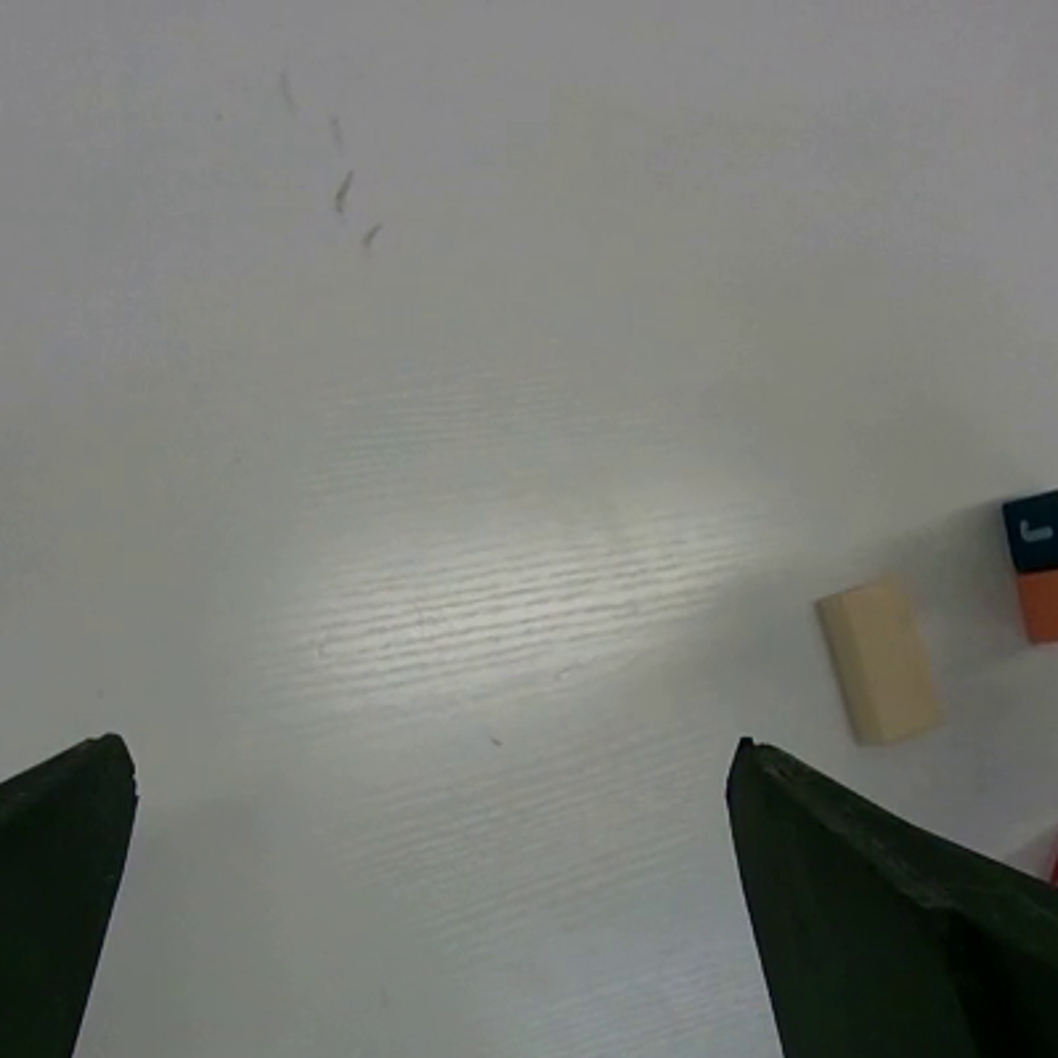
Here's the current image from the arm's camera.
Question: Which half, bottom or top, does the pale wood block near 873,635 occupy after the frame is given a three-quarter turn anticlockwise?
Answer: Bottom.

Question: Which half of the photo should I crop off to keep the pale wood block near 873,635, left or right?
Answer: Left.

